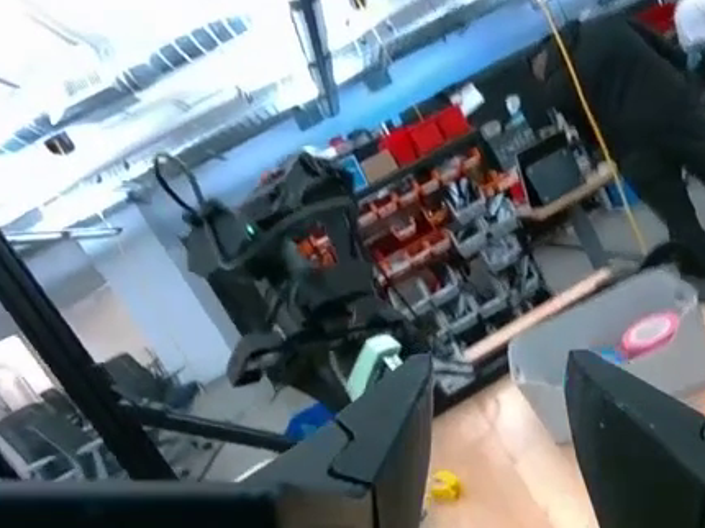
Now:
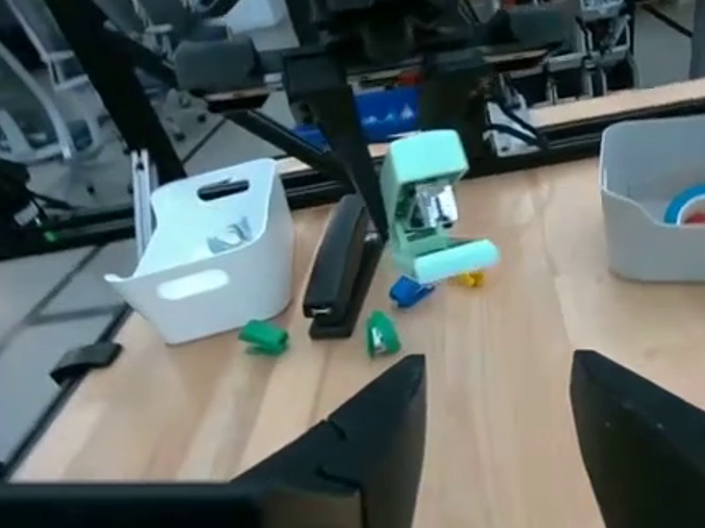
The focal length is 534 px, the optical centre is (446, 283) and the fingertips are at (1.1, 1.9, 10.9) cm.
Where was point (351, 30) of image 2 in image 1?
[316, 323]
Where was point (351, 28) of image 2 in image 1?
[316, 322]
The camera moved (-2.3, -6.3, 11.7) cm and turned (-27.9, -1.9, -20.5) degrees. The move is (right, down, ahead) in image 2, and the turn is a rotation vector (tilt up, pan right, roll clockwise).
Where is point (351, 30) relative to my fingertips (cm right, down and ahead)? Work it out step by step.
In image 1: (316, 323)
Lens distortion: too large to triangulate
Depth ≈ 23.4 cm
Right of the camera = (x − centre x) × depth ÷ focal length = (351 − 446) × 23.4 ÷ 534 = -4.2 cm
Down from the camera = (y − centre y) × depth ÷ focal length = (30 − 283) × 23.4 ÷ 534 = -11.1 cm
From the fingertips = (right, down, depth) − fingertips = (-4.2, -11.1, 23.4) − (1.1, 1.9, 10.9) = (-5.3, -13.0, 12.5) cm
Would closing now pinch that exact spot? no
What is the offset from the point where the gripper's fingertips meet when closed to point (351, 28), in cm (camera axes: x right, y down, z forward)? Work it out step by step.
In image 1: (316, 322)
Lens distortion: too large to triangulate
Depth ≈ 23.3 cm
Right of the camera = (x − centre x) × depth ÷ focal length = (351 − 446) × 23.3 ÷ 534 = -4.1 cm
Down from the camera = (y − centre y) × depth ÷ focal length = (28 − 283) × 23.3 ÷ 534 = -11.1 cm
From the fingertips = (right, down, depth) − fingertips = (-4.1, -11.1, 23.3) − (1.1, 1.9, 10.9) = (-5.2, -13.0, 12.4) cm
Would closing now pinch that exact spot? no
